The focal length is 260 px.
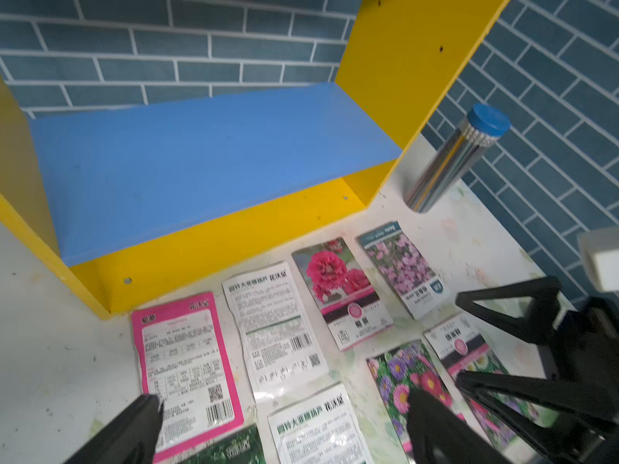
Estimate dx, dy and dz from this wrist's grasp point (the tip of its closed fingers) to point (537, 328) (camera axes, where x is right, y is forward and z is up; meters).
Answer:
(0.216, 0.165, -0.027)

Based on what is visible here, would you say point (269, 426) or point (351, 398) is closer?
point (269, 426)

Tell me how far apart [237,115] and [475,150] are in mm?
421

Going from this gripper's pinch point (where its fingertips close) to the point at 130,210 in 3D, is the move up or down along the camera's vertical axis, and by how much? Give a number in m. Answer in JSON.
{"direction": "up", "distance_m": 0.077}

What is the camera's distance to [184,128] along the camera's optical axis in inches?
13.35

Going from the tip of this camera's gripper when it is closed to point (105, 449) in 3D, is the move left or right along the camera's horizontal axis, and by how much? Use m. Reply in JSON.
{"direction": "left", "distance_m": 0.041}

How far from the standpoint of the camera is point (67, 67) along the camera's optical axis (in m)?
0.369

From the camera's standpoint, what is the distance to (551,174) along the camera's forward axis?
25.28 inches

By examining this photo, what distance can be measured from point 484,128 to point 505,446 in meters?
0.458

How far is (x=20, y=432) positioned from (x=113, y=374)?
9.4 cm

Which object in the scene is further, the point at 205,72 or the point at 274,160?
the point at 205,72

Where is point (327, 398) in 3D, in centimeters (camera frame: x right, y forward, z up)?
(2.4, 34.8, -21.4)

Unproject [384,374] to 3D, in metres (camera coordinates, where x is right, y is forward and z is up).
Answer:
(0.110, 0.394, -0.201)

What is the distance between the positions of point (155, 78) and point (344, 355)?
0.539m

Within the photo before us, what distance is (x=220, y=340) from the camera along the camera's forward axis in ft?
1.124

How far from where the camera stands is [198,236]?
408 millimetres

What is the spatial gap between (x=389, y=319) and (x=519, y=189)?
19.80 inches

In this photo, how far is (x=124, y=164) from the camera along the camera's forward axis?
0.279 m

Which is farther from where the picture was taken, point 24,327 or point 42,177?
point 24,327

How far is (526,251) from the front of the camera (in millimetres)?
705

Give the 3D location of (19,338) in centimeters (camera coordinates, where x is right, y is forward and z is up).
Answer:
(-35.2, 27.3, -12.0)

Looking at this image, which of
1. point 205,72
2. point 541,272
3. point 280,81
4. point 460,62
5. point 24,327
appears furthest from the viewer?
point 541,272

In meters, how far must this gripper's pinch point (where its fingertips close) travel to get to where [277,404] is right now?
0.282

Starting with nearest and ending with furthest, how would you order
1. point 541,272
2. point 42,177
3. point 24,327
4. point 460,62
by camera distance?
1. point 42,177
2. point 24,327
3. point 460,62
4. point 541,272

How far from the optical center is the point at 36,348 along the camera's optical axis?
273 millimetres

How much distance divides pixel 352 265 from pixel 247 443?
300 mm

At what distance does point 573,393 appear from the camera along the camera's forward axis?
17.8 cm
